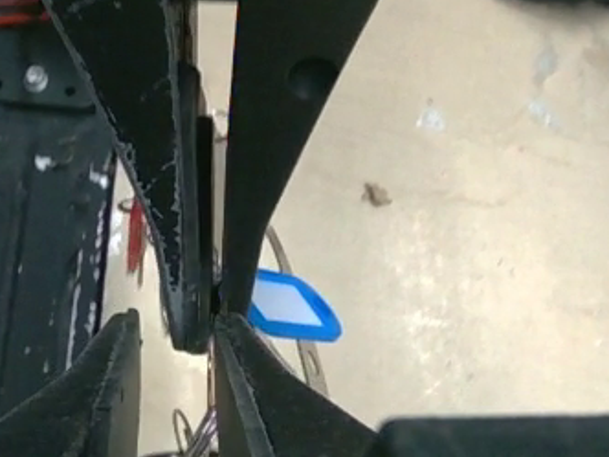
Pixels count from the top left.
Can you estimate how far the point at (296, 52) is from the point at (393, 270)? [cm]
It's about 32.1 cm.

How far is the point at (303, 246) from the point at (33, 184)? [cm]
Approximately 14.6 cm.

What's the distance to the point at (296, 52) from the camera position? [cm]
I'd say 12.0 cm.

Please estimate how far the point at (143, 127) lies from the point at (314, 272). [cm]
I'd say 29.5 cm.

